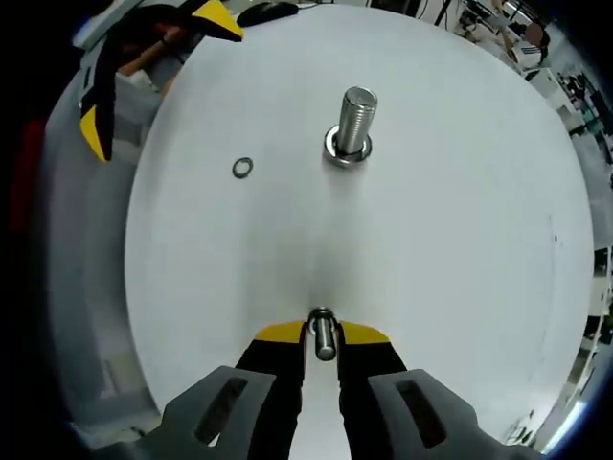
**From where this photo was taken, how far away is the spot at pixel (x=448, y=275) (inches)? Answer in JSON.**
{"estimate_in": 5.6}

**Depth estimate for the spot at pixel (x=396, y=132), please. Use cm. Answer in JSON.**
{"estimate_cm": 15.7}

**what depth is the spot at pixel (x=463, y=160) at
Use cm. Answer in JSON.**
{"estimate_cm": 15.3}

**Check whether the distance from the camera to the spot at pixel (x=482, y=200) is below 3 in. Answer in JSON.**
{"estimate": false}

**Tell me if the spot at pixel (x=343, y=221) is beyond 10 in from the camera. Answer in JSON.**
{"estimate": false}

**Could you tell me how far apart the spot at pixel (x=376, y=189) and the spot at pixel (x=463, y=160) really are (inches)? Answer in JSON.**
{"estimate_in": 4.2}

